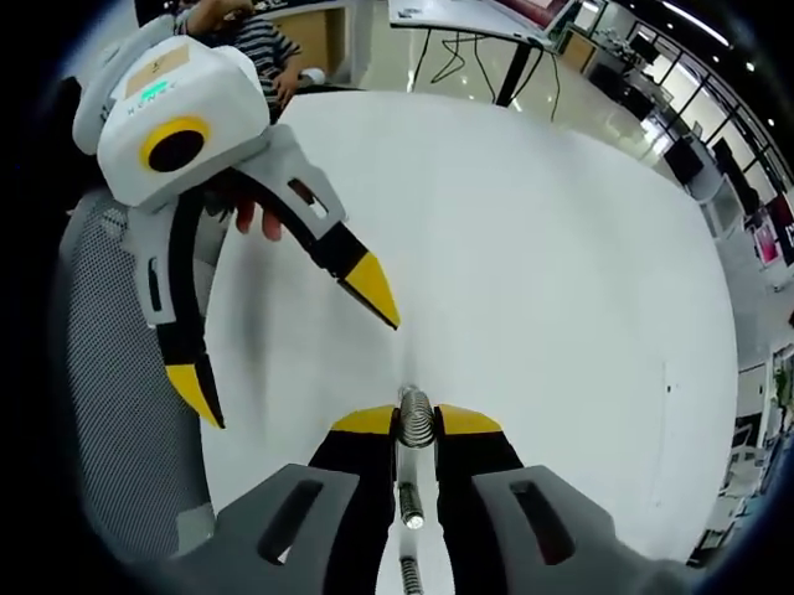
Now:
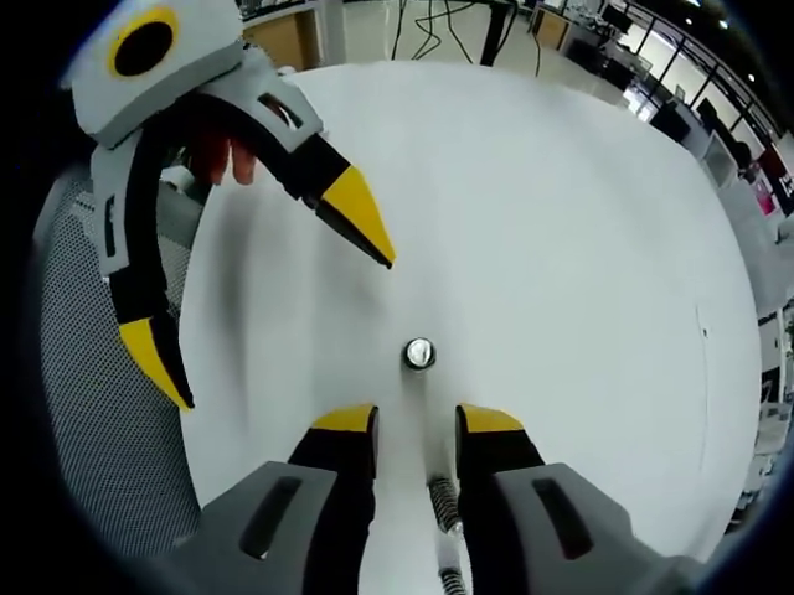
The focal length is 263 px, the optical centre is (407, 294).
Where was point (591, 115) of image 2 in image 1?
[597, 165]
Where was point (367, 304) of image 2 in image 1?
[368, 347]
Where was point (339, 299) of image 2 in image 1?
[346, 340]
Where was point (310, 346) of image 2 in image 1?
[320, 375]
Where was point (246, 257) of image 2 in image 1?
[267, 290]
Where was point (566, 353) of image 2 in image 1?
[523, 400]
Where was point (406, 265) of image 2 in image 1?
[402, 318]
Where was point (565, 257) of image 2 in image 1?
[538, 318]
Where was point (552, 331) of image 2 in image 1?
[514, 381]
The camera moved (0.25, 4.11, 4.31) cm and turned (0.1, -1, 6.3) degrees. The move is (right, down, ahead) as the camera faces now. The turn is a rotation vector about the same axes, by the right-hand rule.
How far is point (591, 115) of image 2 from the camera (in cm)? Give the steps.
Match in image 1: (597, 165)
Lens distortion: too large to triangulate
Depth by eye ~ 28.9 cm
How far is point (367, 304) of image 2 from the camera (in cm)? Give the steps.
Match in image 1: (368, 347)
Lens distortion: small
Corrected for the turn = (368, 347) rotated by (-0.1, 1, -6.3) degrees = (379, 351)
Shift in y = 351 - 304 = 47 px
Pixels from centre = 351 - 294 = 57 px
Depth = (focal length * move down - pixels from centre * move ahead) / shift = (263 * 4.11 - 57 * 4.31) / 47 = (1080.93 - 245.67) / 47 = 835.26 / 47 = 17.8 cm
